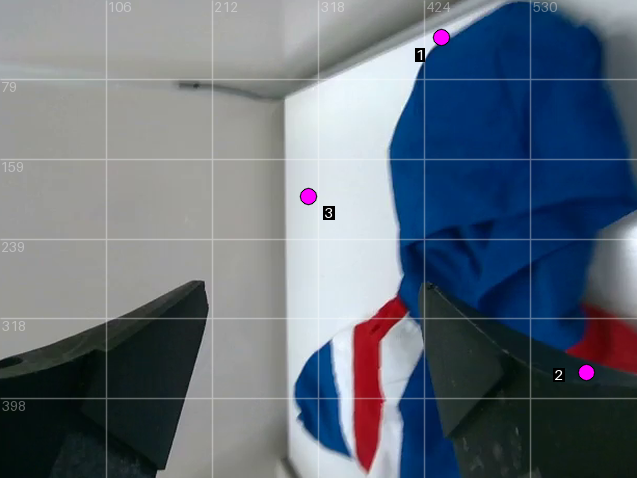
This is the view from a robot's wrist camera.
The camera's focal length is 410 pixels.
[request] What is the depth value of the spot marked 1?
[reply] About 36.1 centimeters
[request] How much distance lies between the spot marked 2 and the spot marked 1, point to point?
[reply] About 36.3 centimeters
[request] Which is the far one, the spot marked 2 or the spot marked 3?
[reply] The spot marked 3
